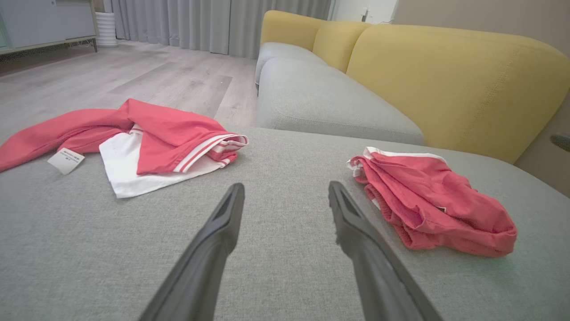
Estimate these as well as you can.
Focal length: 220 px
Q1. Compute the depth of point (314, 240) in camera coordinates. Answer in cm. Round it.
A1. 23 centimetres

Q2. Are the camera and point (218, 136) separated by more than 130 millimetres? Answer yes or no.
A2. yes

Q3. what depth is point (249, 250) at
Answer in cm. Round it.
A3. 21 centimetres

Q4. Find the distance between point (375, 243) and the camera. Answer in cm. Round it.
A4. 7 centimetres

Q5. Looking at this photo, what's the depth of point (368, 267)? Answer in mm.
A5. 66 millimetres

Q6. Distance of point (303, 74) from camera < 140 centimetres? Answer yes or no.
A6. yes

